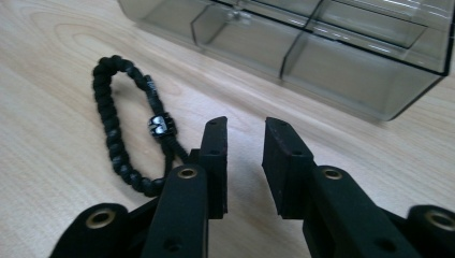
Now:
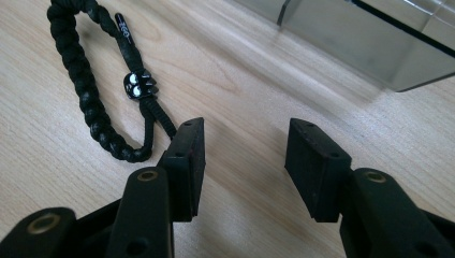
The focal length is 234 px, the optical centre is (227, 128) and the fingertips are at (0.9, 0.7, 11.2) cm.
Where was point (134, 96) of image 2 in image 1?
[157, 134]
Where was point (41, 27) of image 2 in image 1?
[79, 88]
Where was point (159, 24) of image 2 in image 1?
[180, 83]
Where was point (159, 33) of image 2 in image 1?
[180, 90]
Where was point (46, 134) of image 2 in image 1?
[62, 176]
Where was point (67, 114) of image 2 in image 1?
[88, 156]
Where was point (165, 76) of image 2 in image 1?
[185, 121]
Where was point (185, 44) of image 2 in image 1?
[202, 97]
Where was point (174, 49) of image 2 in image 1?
[192, 101]
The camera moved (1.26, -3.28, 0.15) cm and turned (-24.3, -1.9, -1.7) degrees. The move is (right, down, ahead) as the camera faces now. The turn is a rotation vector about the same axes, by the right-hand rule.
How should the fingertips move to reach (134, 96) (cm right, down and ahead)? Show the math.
In image 1: (157, 134)
Lens distortion: small
Corrected for the turn = (157, 134) rotated by (24.3, 1.9, 1.7) degrees = (161, 28)
Disparity in y = 28 - 96 = -68 px
Pixels from centre = 28 - 128 = -100 px
Depth = (focal length * move down - pixels from centre * move ahead) / disparity = (234 * (-3.28) - (-100) * 0.15) / (-68) = (-767.52 - (-15)) / (-68) = -752.52 / (-68) = 11.1 cm
Right of the camera = (x - centre x) * depth / focal length = (134 - 227) * 11.1 / 234 = -4.4 cm
Down from the camera = (y - centre y) * depth / focal length = (96 - 128) * 11.1 / 234 = -1.5 cm
Offset = (right, down, depth) - fingertips = (-4.4, -1.5, 11.1) - (0.9, 0.7, 11.2) = (-5.3, -2.2, -0.1) cm
Between the fingers? no
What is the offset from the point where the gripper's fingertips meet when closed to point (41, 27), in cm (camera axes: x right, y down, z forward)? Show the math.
In image 1: (79, 88)
Lens distortion: small
Corrected for the turn = (79, 88) rotated by (24.3, 1.9, 1.7) degrees = (66, -33)
Disparity in y = -33 - 27 = -60 px
Pixels from centre = -33 - 128 = -161 px
Depth = (focal length * move down - pixels from centre * move ahead) / disparity = (234 * (-3.28) - (-161) * 0.15) / (-60) = (-767.52 - (-24.15)) / (-60) = -743.37 / (-60) = 12.4 cm
Right of the camera = (x - centre x) * depth / focal length = (41 - 227) * 12.4 / 234 = -9.9 cm
Down from the camera = (y - centre y) * depth / focal length = (27 - 128) * 12.4 / 234 = -5.4 cm
Offset = (right, down, depth) - fingertips = (-9.9, -5.4, 12.4) - (0.9, 0.7, 11.2) = (-10.8, -6.1, 1.2) cm
Between the fingers? no
